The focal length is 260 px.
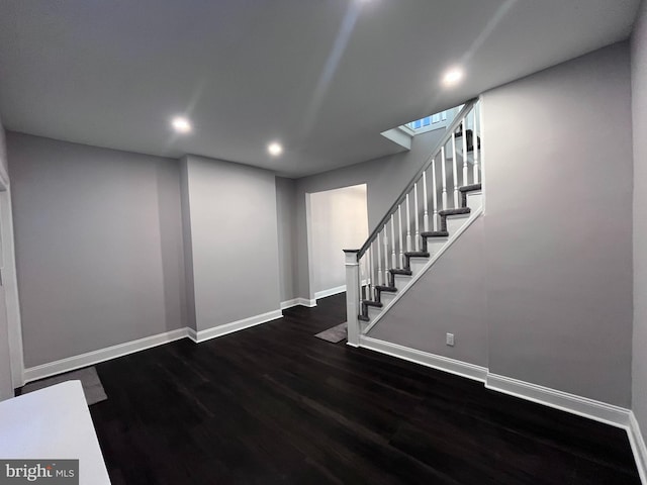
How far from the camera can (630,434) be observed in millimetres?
1741

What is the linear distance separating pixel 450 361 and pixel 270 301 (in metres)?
2.94

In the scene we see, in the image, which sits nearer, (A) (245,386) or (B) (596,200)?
(B) (596,200)

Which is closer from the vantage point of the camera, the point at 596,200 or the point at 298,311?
the point at 596,200

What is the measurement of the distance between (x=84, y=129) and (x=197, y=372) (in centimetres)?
283

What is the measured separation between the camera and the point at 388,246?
3.88 m

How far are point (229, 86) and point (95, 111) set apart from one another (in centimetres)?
133

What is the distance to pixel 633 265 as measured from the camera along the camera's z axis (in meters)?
1.76

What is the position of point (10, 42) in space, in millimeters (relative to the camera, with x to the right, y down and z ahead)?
(-1804, -1151, 1486)

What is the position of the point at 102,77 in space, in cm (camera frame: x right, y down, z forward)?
(-158, -119, 185)

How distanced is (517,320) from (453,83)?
2083 millimetres

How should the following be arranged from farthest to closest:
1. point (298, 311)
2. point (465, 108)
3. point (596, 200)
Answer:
point (298, 311) → point (465, 108) → point (596, 200)

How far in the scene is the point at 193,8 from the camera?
1349mm

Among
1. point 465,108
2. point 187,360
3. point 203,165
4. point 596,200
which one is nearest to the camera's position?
point 596,200

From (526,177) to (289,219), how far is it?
13.3ft

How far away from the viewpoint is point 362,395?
233cm

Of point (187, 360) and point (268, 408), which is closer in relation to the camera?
point (268, 408)

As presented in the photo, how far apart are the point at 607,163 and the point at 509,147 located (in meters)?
0.62

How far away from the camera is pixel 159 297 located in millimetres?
3639

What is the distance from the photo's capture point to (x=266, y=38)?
5.21ft

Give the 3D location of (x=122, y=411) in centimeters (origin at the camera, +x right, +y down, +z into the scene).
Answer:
(-175, 147, 224)

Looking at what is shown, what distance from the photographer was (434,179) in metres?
2.64

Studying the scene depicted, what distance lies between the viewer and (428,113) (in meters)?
2.70
